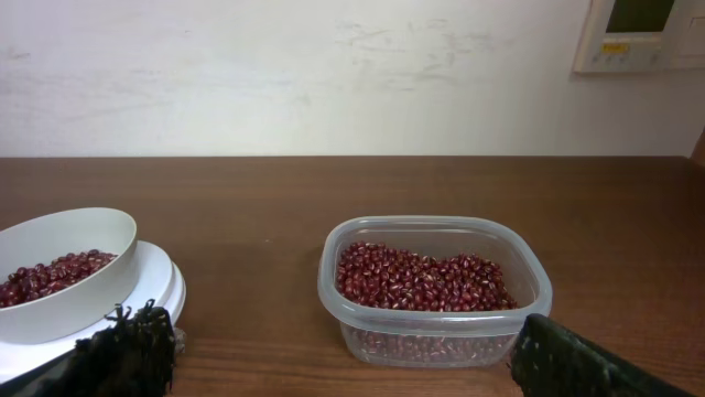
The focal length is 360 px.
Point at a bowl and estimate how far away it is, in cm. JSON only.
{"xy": [400, 338], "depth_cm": 24.1}
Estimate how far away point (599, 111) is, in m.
0.584
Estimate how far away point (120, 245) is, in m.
0.319
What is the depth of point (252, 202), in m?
0.496
